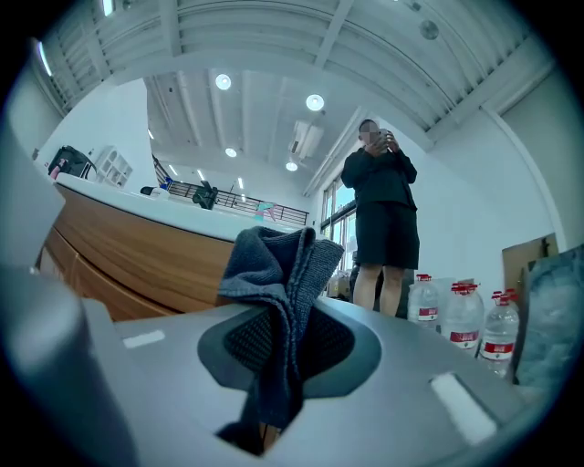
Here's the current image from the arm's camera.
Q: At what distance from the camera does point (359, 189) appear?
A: 913 millimeters
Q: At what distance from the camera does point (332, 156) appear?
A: 4708 millimeters
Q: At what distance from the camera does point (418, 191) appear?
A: 1676 millimeters
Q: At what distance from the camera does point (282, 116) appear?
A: 4380 millimeters
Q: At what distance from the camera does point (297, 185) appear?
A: 7274 millimeters
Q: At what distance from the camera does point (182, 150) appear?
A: 5826 millimeters
